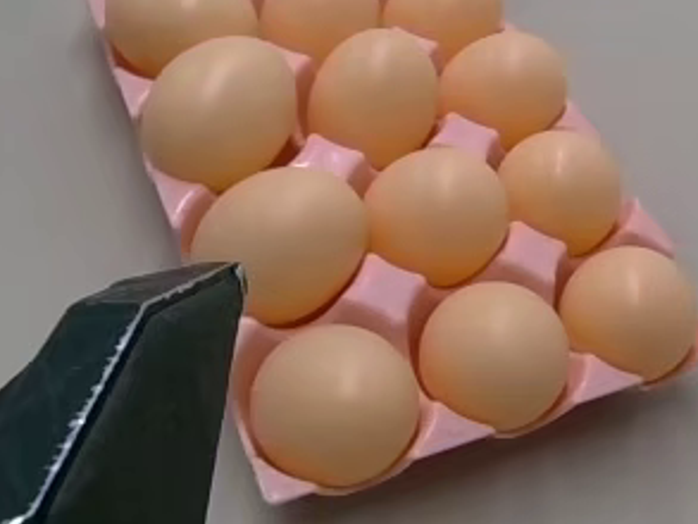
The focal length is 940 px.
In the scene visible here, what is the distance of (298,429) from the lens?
0.719 feet

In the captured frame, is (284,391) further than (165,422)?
Yes

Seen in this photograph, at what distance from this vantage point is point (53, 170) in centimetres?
31.0

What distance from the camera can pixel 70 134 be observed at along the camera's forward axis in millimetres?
322

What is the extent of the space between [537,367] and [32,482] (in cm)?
18.1

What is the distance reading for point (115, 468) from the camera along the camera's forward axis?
0.223ft

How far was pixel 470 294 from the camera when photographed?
0.804ft

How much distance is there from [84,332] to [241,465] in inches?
6.99

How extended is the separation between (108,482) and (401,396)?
0.16m

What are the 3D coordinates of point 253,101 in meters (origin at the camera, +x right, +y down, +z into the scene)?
(-0.026, -0.046, 0.273)

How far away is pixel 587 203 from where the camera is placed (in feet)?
0.90

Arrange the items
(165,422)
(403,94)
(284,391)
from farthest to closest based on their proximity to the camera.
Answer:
1. (403,94)
2. (284,391)
3. (165,422)

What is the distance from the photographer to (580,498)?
245mm

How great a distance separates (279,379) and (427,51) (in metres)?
0.15

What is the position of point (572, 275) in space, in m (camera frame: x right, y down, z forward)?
(0.065, 0.004, 0.266)

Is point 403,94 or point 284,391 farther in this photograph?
point 403,94

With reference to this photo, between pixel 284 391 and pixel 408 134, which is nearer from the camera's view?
pixel 284 391

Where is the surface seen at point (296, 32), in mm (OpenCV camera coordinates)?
(-16, -76, 313)

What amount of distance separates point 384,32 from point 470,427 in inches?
5.29

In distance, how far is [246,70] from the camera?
27.5 centimetres

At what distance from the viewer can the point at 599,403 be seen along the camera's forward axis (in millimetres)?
268

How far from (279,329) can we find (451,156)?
7.0cm

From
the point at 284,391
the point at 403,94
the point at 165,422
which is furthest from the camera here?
the point at 403,94
